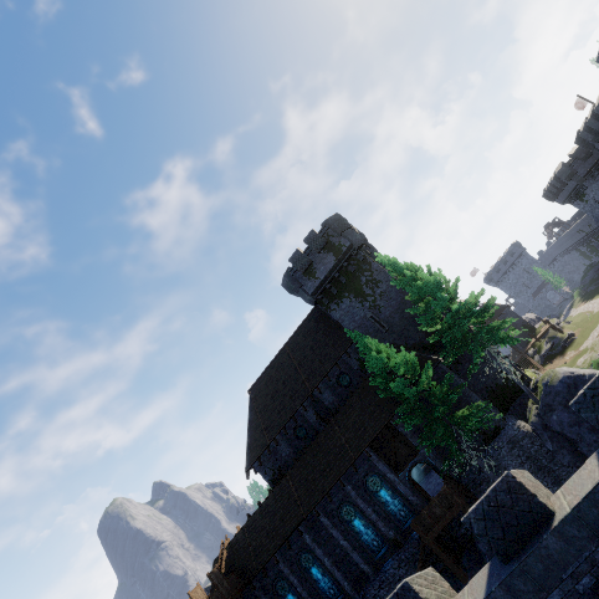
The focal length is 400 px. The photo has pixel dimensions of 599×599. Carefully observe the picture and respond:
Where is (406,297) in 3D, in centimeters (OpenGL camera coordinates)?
(765, 22, -2763)

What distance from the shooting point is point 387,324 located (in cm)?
3231

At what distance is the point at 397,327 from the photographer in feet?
105

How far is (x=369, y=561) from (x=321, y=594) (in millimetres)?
4676

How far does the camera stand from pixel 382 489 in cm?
2927

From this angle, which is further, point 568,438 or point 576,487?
point 568,438

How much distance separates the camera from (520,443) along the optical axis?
25126 millimetres

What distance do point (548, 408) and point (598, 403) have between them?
18.7 metres

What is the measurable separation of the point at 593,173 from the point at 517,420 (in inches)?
1486

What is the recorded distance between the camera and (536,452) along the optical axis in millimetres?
24530

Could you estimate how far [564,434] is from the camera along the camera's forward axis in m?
22.7

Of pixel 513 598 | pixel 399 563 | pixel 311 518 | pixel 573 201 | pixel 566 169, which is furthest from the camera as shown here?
pixel 573 201

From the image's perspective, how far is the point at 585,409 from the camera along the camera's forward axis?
7.05m

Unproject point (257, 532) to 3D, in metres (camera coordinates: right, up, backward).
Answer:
(-3.15, -18.44, -33.77)

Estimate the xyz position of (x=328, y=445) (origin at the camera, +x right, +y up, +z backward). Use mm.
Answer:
(2405, -11115, -31721)

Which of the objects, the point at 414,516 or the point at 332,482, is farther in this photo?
the point at 332,482

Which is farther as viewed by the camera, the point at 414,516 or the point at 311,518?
the point at 311,518

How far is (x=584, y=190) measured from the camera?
47.8 meters

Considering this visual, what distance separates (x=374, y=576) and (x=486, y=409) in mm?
14531

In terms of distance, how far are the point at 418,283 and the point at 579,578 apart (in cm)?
1947

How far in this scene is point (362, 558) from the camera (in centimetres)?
2929

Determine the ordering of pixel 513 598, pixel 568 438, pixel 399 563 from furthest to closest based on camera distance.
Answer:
pixel 399 563, pixel 568 438, pixel 513 598

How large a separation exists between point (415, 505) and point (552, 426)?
1055 cm
